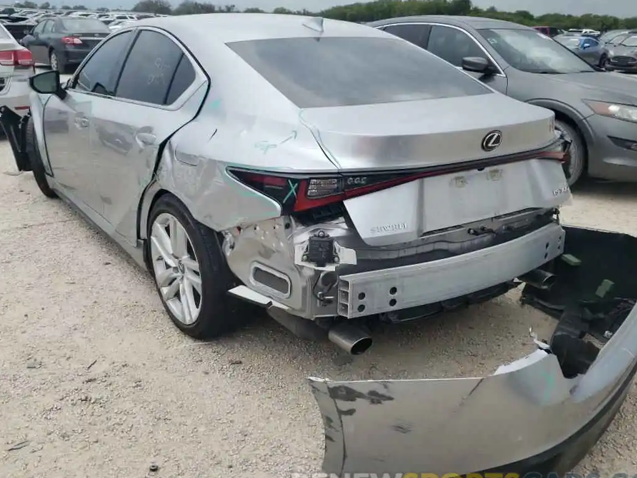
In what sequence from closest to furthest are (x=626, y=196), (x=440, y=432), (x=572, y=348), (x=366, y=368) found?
1. (x=440, y=432)
2. (x=572, y=348)
3. (x=366, y=368)
4. (x=626, y=196)

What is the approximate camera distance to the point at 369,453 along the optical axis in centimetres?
219

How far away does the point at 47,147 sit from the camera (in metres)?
4.98

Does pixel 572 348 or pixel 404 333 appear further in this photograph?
pixel 404 333

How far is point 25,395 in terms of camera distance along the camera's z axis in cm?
281

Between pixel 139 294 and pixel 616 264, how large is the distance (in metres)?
2.65

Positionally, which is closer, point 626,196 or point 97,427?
point 97,427

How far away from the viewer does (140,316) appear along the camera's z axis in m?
3.53

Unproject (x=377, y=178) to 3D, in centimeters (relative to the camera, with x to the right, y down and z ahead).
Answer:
(23, -23, 241)

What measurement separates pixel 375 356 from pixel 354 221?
40.3 inches

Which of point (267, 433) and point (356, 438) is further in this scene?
point (267, 433)

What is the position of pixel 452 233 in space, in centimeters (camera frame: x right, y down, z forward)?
(56, -2, 262)

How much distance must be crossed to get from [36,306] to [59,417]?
1165 millimetres

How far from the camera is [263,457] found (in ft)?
8.08

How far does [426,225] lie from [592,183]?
4865 mm

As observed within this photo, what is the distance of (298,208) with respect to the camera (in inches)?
94.1

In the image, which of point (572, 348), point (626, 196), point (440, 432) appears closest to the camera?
point (440, 432)

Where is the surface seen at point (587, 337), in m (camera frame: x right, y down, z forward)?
(1.31, 0.48, 3.11)

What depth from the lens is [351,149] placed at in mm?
2400

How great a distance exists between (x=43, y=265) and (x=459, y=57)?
459 cm

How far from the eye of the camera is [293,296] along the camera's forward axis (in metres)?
2.48

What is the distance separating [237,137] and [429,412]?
1.38 metres

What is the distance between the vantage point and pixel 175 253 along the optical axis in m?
3.22
